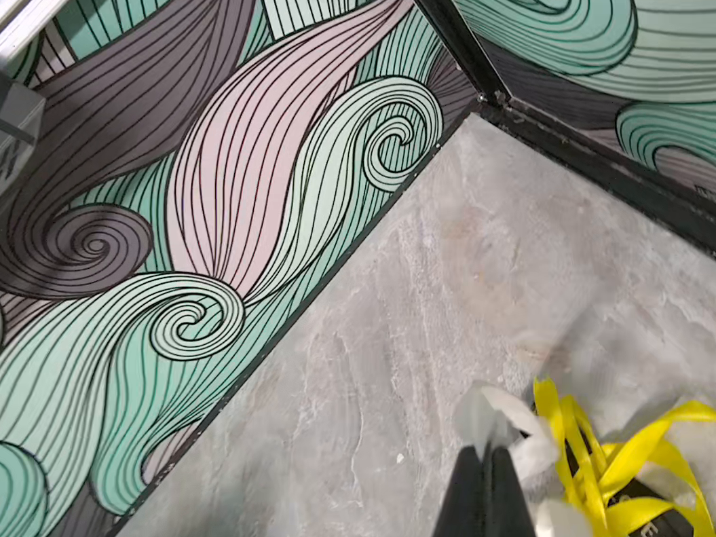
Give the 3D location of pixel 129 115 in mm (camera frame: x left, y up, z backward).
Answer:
(224, 150, -528)

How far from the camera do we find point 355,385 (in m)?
0.532

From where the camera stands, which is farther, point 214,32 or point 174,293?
point 174,293

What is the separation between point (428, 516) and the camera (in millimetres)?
415

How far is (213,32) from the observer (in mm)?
506

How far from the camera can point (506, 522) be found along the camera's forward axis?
7.3cm

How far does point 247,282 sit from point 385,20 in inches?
14.52

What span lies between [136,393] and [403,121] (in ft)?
1.580

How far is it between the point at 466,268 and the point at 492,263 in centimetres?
3.2

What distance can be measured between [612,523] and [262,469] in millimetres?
379

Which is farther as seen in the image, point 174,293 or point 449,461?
point 174,293

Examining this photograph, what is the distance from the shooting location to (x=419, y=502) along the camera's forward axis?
426 millimetres

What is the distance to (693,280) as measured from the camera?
33.3 cm

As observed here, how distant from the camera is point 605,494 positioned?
31.5 centimetres

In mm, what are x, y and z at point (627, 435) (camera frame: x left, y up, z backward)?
(-207, -122, -328)

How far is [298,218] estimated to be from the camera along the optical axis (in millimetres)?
652

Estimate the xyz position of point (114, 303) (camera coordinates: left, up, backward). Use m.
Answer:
(0.271, -0.032, -0.633)

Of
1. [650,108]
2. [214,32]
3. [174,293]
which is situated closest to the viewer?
[650,108]

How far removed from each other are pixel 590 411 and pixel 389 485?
7.79 inches

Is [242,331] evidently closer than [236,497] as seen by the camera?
No

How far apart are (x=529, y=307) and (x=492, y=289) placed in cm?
4.8

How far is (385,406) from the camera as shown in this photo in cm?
49.4

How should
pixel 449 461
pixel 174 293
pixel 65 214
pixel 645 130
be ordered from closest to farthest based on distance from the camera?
1. pixel 645 130
2. pixel 449 461
3. pixel 65 214
4. pixel 174 293
